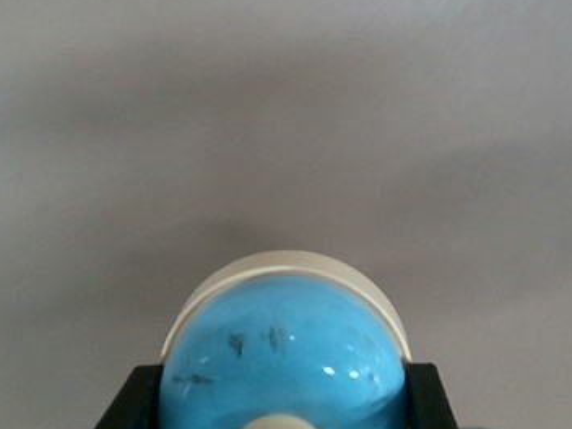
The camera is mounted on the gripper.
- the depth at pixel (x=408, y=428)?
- Looks like 145 mm.
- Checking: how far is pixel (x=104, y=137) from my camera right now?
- It's 240 mm away.
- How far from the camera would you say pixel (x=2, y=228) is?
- Pixel (x=2, y=228) sits about 254 mm away.
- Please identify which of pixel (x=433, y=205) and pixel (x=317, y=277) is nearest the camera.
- Pixel (x=317, y=277), by the look of it.
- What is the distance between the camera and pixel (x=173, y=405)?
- It's 138 mm away.
